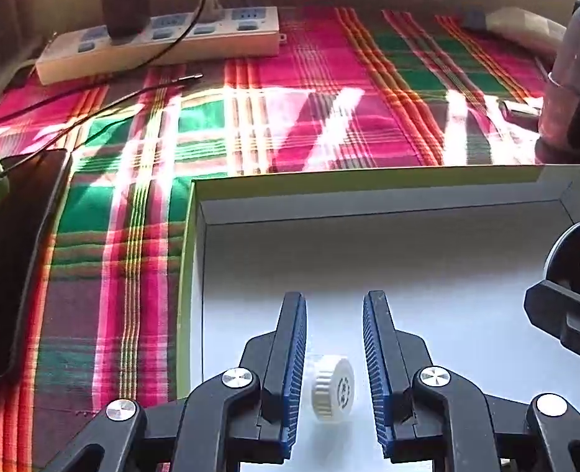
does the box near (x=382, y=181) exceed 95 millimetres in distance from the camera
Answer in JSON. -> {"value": true}
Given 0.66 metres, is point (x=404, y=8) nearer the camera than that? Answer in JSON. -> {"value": true}
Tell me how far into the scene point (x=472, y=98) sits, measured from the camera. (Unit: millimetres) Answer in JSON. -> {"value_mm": 297}
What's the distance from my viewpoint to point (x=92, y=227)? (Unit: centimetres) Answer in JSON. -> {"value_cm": 20.8}
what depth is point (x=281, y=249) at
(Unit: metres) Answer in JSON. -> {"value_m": 0.198}
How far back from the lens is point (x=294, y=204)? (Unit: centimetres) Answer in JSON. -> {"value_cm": 19.9}
